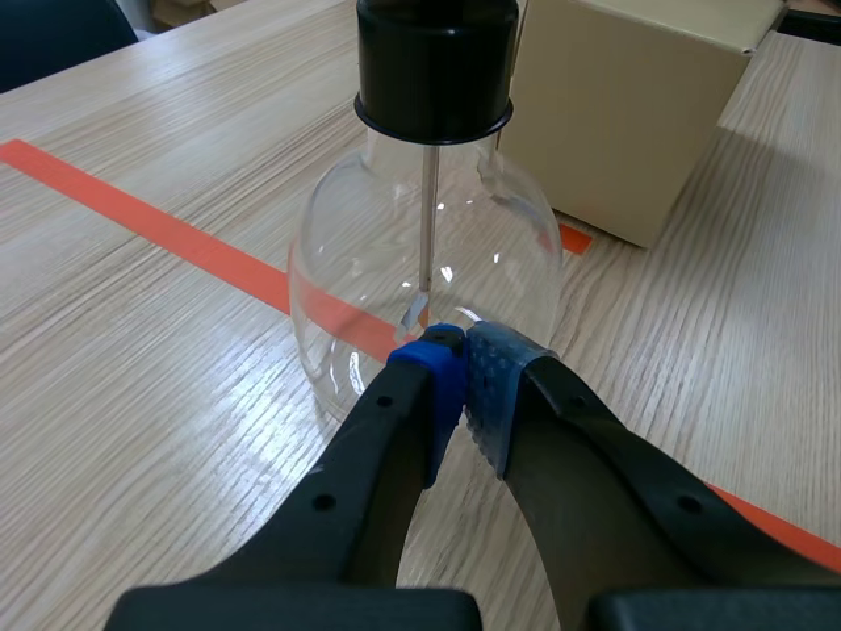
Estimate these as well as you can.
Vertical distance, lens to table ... 175 mm
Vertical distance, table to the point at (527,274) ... 73 mm
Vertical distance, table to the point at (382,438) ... 100 mm
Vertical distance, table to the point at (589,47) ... 87 mm
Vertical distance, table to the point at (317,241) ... 82 mm
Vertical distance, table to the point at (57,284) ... 0 mm
